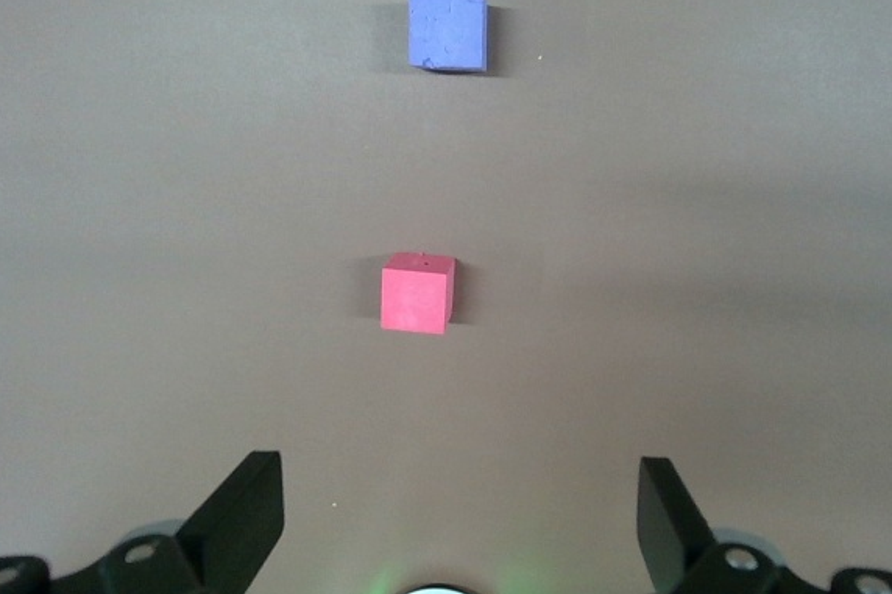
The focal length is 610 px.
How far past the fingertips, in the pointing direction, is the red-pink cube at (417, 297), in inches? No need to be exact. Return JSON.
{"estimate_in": 16}

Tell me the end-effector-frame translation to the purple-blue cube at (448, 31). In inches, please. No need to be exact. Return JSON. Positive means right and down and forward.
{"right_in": -1, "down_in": -9, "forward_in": 14}

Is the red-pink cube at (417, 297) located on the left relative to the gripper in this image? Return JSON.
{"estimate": true}

